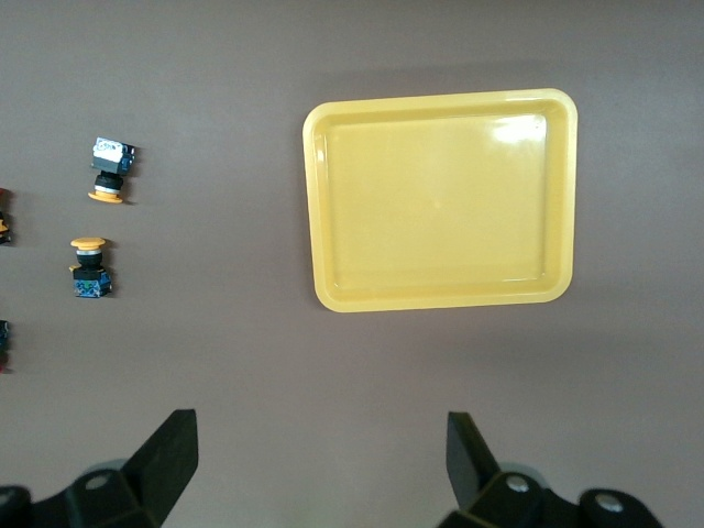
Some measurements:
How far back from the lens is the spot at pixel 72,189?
0.571 meters
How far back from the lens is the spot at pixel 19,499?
0.107 meters
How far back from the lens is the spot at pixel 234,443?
0.632 meters
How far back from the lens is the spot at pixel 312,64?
0.531 meters
